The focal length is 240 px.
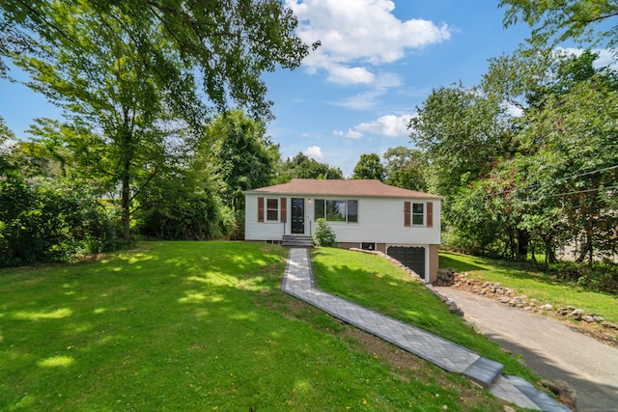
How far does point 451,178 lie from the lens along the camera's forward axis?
16844mm

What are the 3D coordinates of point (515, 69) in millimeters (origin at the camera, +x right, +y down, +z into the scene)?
(12424, -8205, 14617)

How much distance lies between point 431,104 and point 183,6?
1619 centimetres

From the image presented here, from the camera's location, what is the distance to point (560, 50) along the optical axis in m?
13.5

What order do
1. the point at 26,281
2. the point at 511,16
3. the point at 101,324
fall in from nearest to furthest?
the point at 101,324 < the point at 26,281 < the point at 511,16

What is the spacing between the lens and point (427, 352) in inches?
152

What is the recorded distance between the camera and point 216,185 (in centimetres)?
1423

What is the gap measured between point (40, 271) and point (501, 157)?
2039cm

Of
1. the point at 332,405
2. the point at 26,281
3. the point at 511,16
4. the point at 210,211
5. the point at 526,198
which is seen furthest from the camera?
the point at 210,211

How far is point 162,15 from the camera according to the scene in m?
6.12

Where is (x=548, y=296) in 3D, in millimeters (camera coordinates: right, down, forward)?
(9058, 3426, 9156)

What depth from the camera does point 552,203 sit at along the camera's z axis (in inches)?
413

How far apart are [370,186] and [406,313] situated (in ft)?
34.0

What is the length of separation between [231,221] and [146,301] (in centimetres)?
1167

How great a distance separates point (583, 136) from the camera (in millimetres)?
9656

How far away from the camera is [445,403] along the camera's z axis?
9.20 ft

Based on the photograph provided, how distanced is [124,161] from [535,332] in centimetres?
1500

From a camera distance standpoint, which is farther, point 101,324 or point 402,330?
point 402,330

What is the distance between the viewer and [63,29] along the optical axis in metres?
7.21

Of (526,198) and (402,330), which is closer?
(402,330)

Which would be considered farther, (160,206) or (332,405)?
(160,206)

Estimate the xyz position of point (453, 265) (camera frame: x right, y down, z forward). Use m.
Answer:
(8.67, 3.60, 14.57)

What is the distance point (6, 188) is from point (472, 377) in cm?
1101
